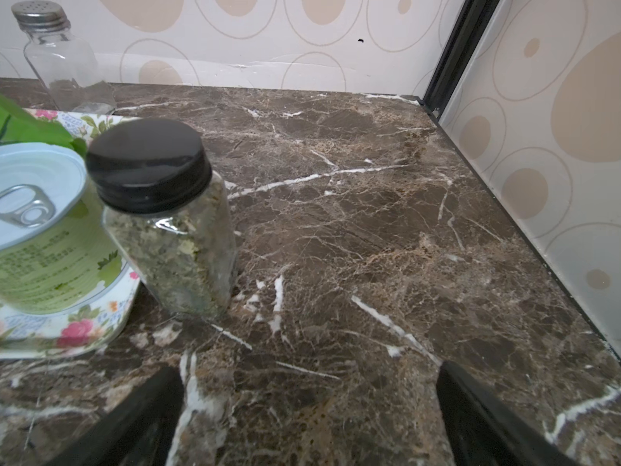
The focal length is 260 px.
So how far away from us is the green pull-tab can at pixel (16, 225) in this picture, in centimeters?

12

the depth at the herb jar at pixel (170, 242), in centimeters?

11

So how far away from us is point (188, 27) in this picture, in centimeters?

33

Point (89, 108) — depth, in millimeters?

260

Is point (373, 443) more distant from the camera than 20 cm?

No.

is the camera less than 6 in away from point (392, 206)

No.

